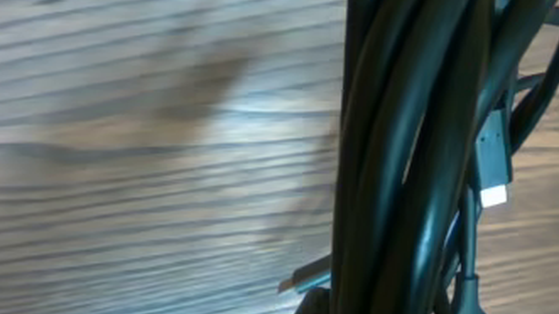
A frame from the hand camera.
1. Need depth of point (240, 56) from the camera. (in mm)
216
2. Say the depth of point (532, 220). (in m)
0.253
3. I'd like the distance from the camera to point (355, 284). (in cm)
6.2
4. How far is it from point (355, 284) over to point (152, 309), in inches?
6.9
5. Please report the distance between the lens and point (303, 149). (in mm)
226
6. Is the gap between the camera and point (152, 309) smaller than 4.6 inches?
No
